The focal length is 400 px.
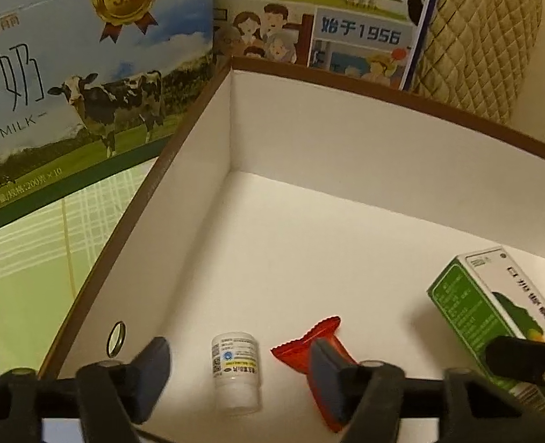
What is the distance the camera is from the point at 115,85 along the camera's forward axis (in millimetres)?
283

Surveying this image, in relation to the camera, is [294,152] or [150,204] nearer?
[150,204]

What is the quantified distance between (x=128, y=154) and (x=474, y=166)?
0.294 m

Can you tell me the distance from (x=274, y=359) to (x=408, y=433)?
4.11 inches

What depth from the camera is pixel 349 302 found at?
0.951ft

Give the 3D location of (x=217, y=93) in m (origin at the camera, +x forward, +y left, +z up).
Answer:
(0.262, 0.036, 0.087)

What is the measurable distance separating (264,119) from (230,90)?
37 mm

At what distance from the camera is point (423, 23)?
0.328 metres

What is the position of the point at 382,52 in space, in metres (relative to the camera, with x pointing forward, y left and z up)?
(0.359, -0.109, 0.165)

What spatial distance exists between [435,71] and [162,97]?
0.404 m

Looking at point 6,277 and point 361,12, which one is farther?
point 361,12

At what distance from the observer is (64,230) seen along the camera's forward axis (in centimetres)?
30.5

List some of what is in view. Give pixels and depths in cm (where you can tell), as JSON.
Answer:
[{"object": "white tray", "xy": [306, 164], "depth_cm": 33.5}, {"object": "pale milk carton", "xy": [37, 84], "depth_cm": 23.8}, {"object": "red wrapper", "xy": [306, 339]}, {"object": "small white bottle", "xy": [236, 379], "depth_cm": 22.2}]

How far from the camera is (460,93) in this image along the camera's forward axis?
60.8 centimetres

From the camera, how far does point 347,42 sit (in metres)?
0.354

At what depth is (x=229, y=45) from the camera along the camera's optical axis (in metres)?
0.366

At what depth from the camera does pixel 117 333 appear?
188 mm

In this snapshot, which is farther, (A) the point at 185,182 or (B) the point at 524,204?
(B) the point at 524,204
